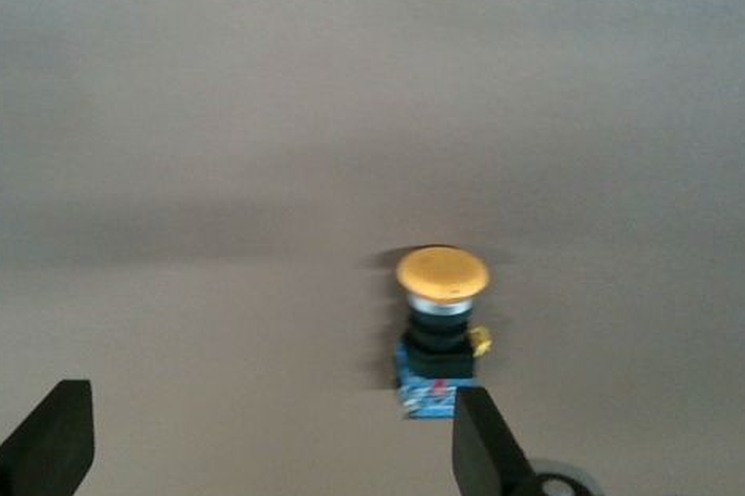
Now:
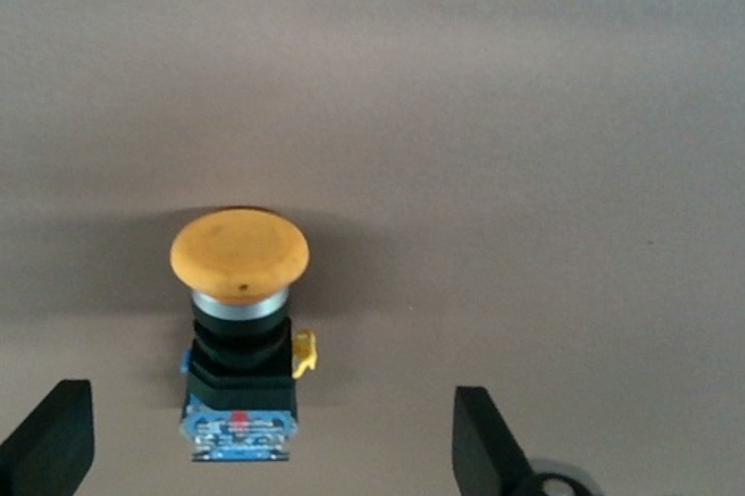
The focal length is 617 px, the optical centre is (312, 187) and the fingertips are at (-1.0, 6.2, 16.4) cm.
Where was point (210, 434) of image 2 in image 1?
[419, 397]
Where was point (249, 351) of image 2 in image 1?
[446, 337]
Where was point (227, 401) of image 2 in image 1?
[432, 372]
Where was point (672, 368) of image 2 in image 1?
[737, 354]
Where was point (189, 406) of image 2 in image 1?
[406, 376]
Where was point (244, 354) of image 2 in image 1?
[443, 339]
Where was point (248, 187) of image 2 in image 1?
[443, 233]
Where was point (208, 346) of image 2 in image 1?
[419, 333]
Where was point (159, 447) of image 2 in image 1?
[381, 407]
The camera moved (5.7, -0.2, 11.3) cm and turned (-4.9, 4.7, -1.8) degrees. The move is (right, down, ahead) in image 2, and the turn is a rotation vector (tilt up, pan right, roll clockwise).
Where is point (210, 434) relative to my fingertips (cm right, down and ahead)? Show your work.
Match in image 1: (419, 397)
Lens distortion: small
Without the rotation = (419, 397) rotated by (4.9, -4.7, 1.8) degrees = (360, 340)
Shift in x = 360 - 210 = 150 px
Pixels from centre = 360 - 312 = 48 px
Depth = (focal length × move right - pixels from centre × move ahead) / shift = (617 × 5.7 - 48 × 11.3) / 150 = (3516.9 - 542.4) / 150 = 2974.5 / 150 = 19.8 cm
Right of the camera = (x - centre x) × depth / focal length = (210 - 312) × 19.8 / 617 = -3.3 cm
Down from the camera = (y - centre y) × depth / focal length = (434 - 187) × 19.8 / 617 = 7.9 cm
From the fingertips = (right, down, depth) - fingertips = (-3.3, 7.9, 19.8) - (-1.0, 6.2, 16.4) = (-2.3, 1.7, 3.4) cm
Would the fingertips close on that exact spot? no
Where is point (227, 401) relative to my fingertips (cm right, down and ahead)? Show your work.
Match in image 1: (432, 372)
Lens distortion: small
Without the rotation = (432, 372) rotated by (4.9, -4.7, 1.8) degrees = (373, 317)
Shift in x = 373 - 227 = 146 px
Pixels from centre = 373 - 312 = 61 px
Depth = (focal length × move right - pixels from centre × move ahead) / shift = (617 × 5.7 - 61 × 11.3) / 146 = (3516.9 - 689.3) / 146 = 2827.6 / 146 = 19.4 cm
Right of the camera = (x - centre x) × depth / focal length = (227 - 312) × 19.4 / 617 = -2.7 cm
Down from the camera = (y - centre y) × depth / focal length = (401 - 187) × 19.4 / 617 = 6.7 cm
From the fingertips = (right, down, depth) - fingertips = (-2.7, 6.7, 19.4) - (-1.0, 6.2, 16.4) = (-1.7, 0.5, 3.0) cm
Would the fingertips close on that exact spot? no
